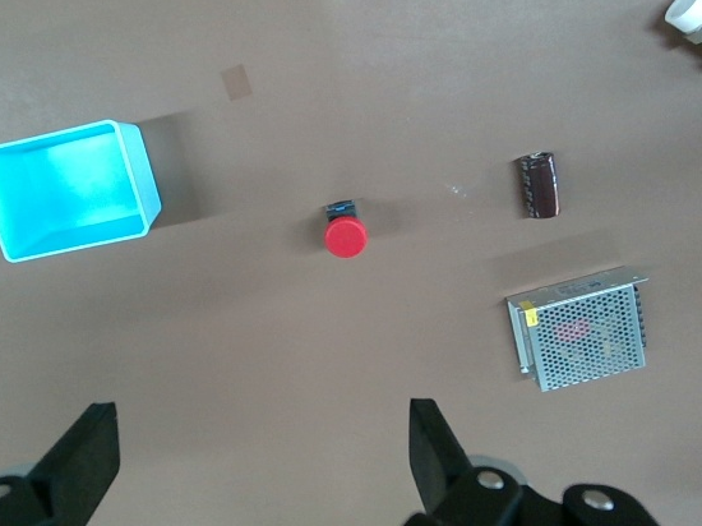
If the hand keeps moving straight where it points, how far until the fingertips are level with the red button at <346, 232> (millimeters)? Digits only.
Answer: 289
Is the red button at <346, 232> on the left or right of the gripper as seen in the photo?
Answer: right
